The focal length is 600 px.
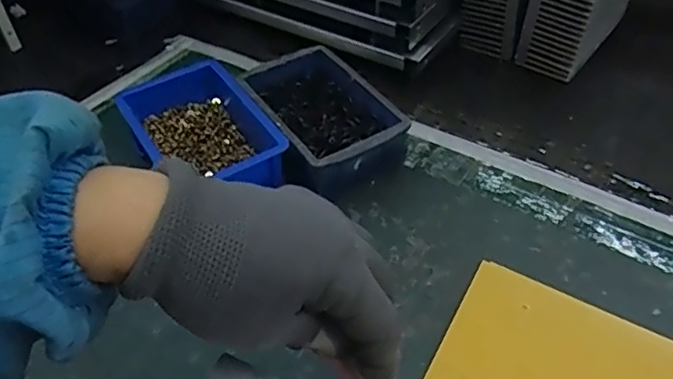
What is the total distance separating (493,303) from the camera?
417 millimetres

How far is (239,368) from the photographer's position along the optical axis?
277mm

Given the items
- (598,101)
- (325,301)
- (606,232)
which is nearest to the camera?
(325,301)

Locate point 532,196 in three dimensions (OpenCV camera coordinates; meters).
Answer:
(0.162, 0.006, 0.496)

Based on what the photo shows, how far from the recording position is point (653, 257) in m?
0.451

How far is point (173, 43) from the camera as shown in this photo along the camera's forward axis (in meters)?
0.684

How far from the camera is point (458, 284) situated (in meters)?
0.434

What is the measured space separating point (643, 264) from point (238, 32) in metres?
0.495

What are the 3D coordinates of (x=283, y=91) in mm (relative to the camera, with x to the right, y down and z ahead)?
(-49, -89, 548)

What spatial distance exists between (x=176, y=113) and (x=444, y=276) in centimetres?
28.1

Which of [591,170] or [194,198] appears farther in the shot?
[591,170]

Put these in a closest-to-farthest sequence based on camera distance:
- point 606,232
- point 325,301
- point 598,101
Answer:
1. point 325,301
2. point 606,232
3. point 598,101

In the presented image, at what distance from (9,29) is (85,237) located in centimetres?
58.2

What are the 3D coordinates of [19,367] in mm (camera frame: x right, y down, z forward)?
(-124, 69, 233)

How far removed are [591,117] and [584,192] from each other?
0.103 metres

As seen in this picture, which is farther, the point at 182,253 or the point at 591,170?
the point at 591,170

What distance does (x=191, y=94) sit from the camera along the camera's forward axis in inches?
21.65

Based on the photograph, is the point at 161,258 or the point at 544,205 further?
the point at 544,205

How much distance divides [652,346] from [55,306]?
367 mm

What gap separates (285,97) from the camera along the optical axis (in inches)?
21.41

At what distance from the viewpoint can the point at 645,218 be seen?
0.477m

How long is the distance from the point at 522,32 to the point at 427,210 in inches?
9.35

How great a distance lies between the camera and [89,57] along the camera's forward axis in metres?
0.693
